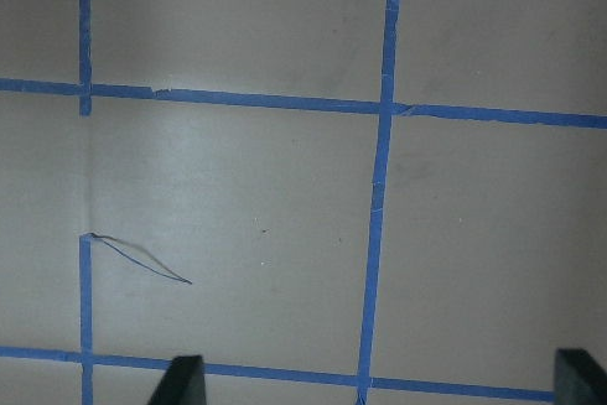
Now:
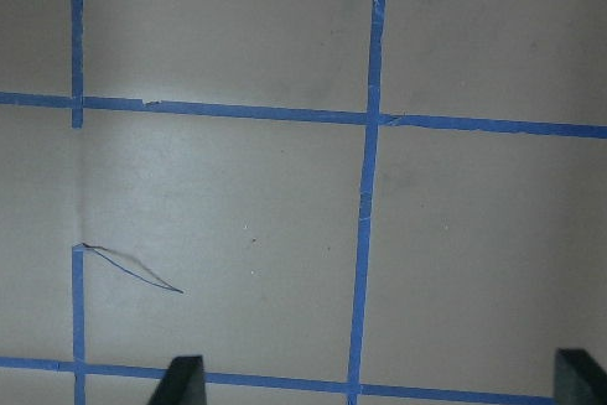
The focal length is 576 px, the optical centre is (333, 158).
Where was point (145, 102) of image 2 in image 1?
[154, 90]
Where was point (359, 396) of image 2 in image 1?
[370, 390]
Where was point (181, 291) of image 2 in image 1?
[190, 282]
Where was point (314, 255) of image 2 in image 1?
[324, 247]
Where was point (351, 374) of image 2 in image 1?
[361, 367]
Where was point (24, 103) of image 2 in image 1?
[31, 90]
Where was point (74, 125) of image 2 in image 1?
[82, 113]
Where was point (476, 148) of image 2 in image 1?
[491, 138]
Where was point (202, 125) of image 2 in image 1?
[212, 114]
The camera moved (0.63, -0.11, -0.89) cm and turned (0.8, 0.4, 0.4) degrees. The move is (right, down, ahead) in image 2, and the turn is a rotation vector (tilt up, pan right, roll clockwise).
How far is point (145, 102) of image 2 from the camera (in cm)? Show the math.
Match in image 1: (154, 90)
Lens distortion: small
With the camera's turn undone = (154, 90) rotated by (-0.8, -0.4, -0.4) degrees = (149, 99)
Parallax in x = 149 - 145 = 4 px, too small to triangulate
Estimated depth ≈ 47.9 cm
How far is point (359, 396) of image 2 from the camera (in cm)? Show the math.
Match in image 1: (370, 390)
Lens distortion: small
With the camera's turn undone = (370, 390) rotated by (-0.8, -0.4, -0.4) degrees = (368, 399)
Parallax in x = 368 - 359 = 9 px, too small to triangulate
Estimated depth ≈ 51.3 cm
